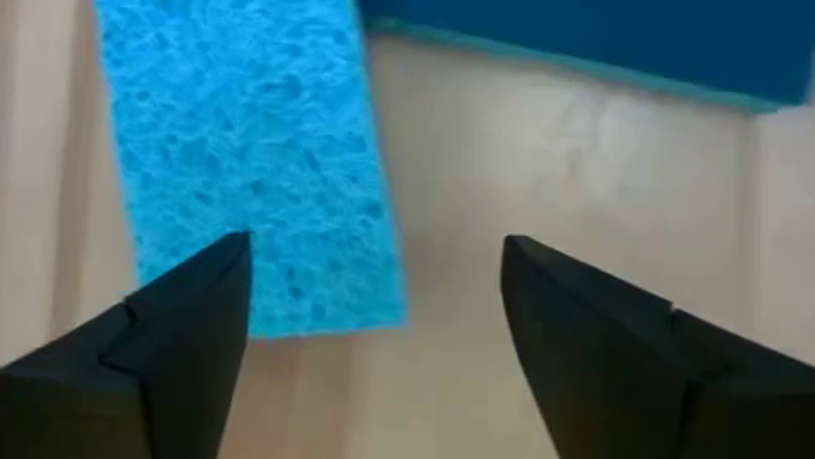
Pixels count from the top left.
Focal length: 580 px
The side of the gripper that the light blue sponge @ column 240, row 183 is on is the left.
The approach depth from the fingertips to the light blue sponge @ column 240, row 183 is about 2.5 cm.
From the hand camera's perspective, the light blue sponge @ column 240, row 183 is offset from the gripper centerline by 0.4 cm up.
